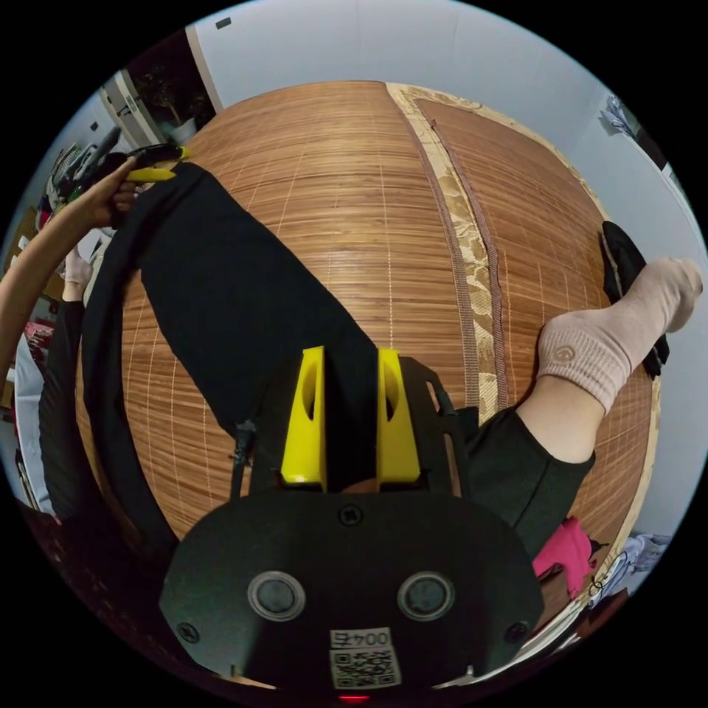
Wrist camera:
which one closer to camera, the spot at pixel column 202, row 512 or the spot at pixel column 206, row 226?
That's the spot at pixel column 202, row 512.
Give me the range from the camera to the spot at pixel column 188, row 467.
Roughly 300 mm from the viewpoint.
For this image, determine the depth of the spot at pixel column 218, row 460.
Maybe 300 mm.
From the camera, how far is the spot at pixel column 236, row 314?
Maybe 333 mm.
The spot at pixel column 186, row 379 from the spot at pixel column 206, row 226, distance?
Straight line: 376 mm.
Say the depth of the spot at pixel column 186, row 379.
It's roughly 322 mm from the lens.
